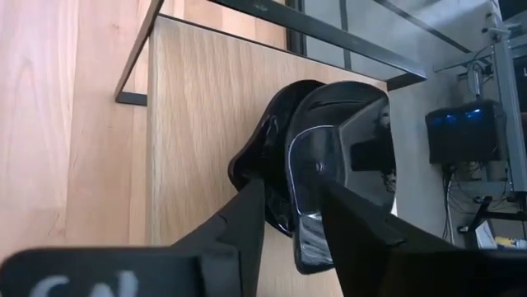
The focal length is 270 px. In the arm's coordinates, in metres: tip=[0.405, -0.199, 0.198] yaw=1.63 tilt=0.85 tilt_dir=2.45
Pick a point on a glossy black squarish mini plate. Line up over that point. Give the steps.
Glossy black squarish mini plate: pixel (346, 141)
Where the gripper would land: (264, 195)
Error right in the image ≈ 0.034 m
Error up in the image ≈ 0.026 m
Image right, in the arm's axes = (cos(yaw), sin(yaw)) = (cos(1.63), sin(1.63)) = (-0.059, 0.998)
Image up, in the arm's axes = (-sin(yaw), cos(yaw)) = (-0.998, -0.059)
Move = error right × image right + error up × image up = 0.034 × (-0.059, 0.998) + 0.026 × (-0.998, -0.059) = (-0.028, 0.032) m
Goal = tip + move = (0.405, -0.199) + (-0.028, 0.032) = (0.377, -0.167) m
Distance to move = √((-0.028)² + 0.032²) = 0.043 m
Lined up before the move (within 0.02 m)? 0.043 ≥ 0.02, so no
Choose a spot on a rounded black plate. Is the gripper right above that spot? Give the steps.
Rounded black plate: pixel (259, 157)
Where the gripper would land: (264, 195)
Error right in the image ≈ -0.002 m
Error up in the image ≈ 0.018 m
Image right, in the arm's axes = (cos(yaw), sin(yaw)) = (cos(1.63), sin(1.63)) = (-0.059, 0.998)
Image up, in the arm's axes = (-sin(yaw), cos(yaw)) = (-0.998, -0.059)
Move = error right × image right + error up × image up = -0.002 × (-0.059, 0.998) + 0.018 × (-0.998, -0.059) = (-0.018, -0.003) m
Goal = tip + move = (0.405, -0.199) + (-0.018, -0.003) = (0.387, -0.202) m
Distance to move = √((-0.018)² + (-0.003)²) = 0.018 m
Lined up (within 0.02 m)? 0.018 < 0.02, so yes
